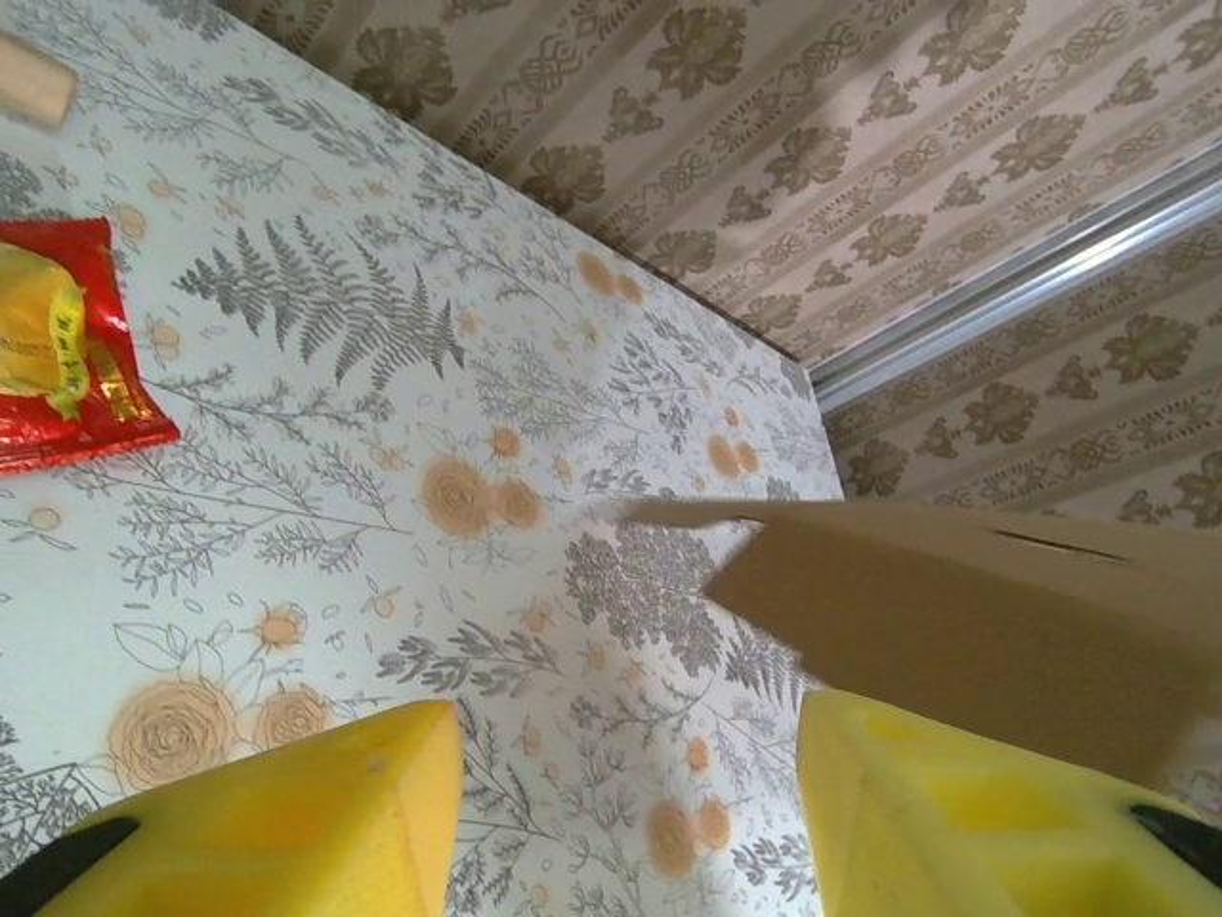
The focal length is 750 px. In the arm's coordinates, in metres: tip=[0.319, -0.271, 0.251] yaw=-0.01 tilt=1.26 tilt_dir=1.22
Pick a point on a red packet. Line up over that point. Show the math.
Red packet: pixel (58, 362)
Going straight down, the gripper lands at: (74, 907)
Gap right in the picture ≈ -0.077 m
Gap up in the picture ≈ 0.165 m
Picture right, in the arm's axes = (cos(yaw), sin(yaw)) = (cos(-0.01), sin(-0.01)) = (1.000, -0.010)
Picture up, in the arm's axes = (-sin(yaw), cos(yaw)) = (0.010, 1.000)
Move = gap right * picture right + gap up * picture up = -0.077 * (1.000, -0.010) + 0.165 * (0.010, 1.000) = (-0.075, 0.166) m
New position = tip + move = (0.319, -0.271) + (-0.075, 0.166) = (0.244, -0.105) m
Distance to move = sqrt((-0.075)^2 + 0.166^2) = 0.182 m
Lined up to begin with (within 0.02 m)? 0.182 >= 0.02, so no
